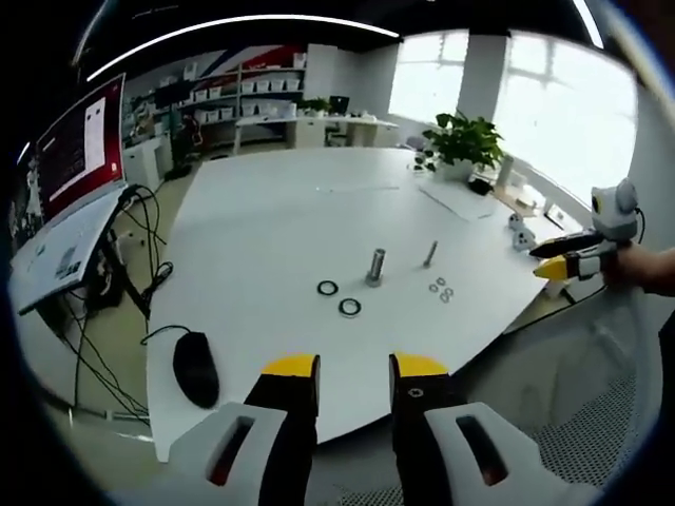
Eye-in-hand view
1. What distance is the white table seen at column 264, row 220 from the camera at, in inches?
20.1
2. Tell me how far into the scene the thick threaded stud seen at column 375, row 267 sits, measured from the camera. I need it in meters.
0.366
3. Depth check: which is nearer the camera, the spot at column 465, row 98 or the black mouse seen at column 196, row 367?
black mouse seen at column 196, row 367
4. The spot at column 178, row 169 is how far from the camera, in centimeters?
289.1
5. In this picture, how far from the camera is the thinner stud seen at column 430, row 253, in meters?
0.423
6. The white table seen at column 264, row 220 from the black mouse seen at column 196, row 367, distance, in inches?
14.9
